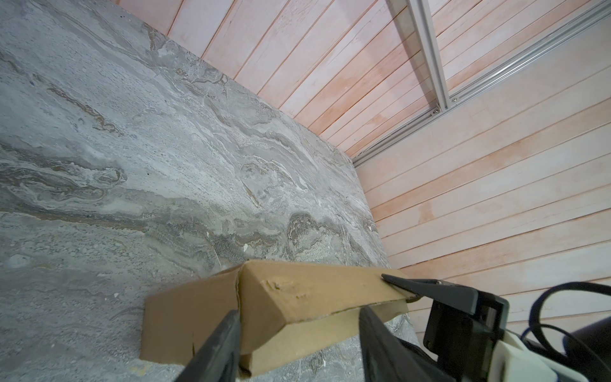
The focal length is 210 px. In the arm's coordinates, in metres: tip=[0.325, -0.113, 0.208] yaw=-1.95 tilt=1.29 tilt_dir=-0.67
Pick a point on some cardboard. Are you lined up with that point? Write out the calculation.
Cardboard: pixel (298, 303)
Spot straight below the gripper: (269, 328)
Offset right in the image ≈ 0.015 m
Offset up in the image ≈ 0.012 m
Image right, in the arm's axes = (cos(yaw), sin(yaw)) = (cos(-1.95), sin(-1.95)) = (-0.370, -0.929)
Image up, in the arm's axes = (-sin(yaw), cos(yaw)) = (0.929, -0.370)
Move = offset right × image right + offset up × image up = 0.015 × (-0.370, -0.929) + 0.012 × (0.929, -0.370) = (0.006, -0.018) m
New position = tip + move = (0.325, -0.113) + (0.006, -0.018) = (0.331, -0.131) m
Length of the move = √(0.006² + (-0.018)²) = 0.019 m
Lined up (within 0.02 m)? 0.019 < 0.02, so yes
